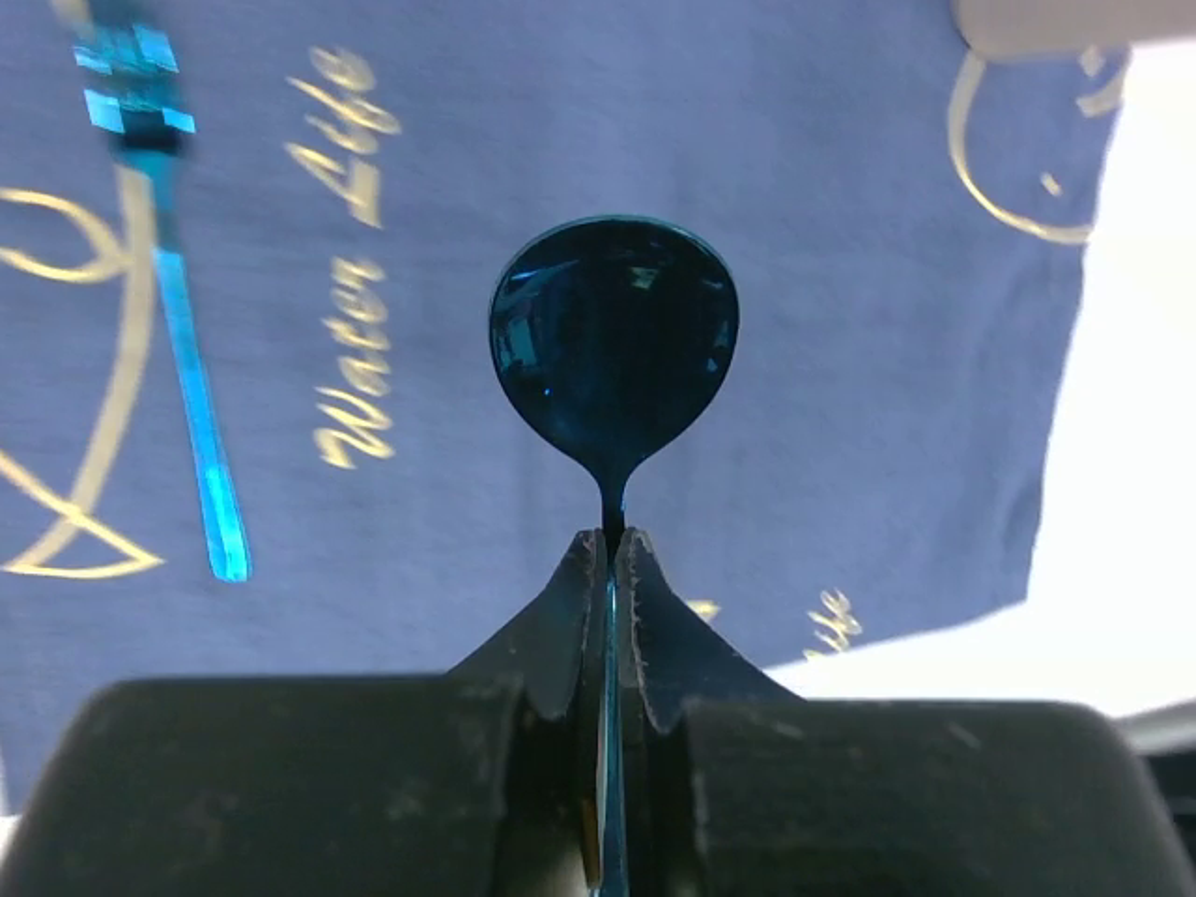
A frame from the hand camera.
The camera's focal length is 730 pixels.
- Set the gripper width for the dark blue spoon: how wide is it?
a) 78 mm
b) 42 mm
- b
- Distance between the teal utensil at (195, 393) and the dark blue spoon at (613, 354) please
a) 217 mm
b) 456 mm
c) 103 mm
- a
- Which of the two, the blue fish-print placemat or the dark blue spoon, is further from the camera?
a) the dark blue spoon
b) the blue fish-print placemat
- b
